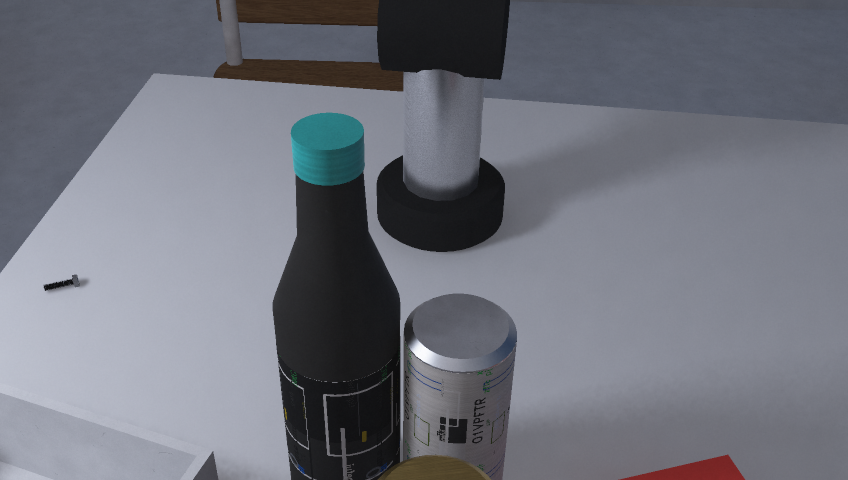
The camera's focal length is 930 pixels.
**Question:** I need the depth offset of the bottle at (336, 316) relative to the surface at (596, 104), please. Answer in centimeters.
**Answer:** -208.6 cm.

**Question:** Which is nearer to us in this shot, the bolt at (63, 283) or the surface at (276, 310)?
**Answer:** The surface at (276, 310).

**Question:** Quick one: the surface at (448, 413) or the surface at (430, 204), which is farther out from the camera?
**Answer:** The surface at (430, 204).

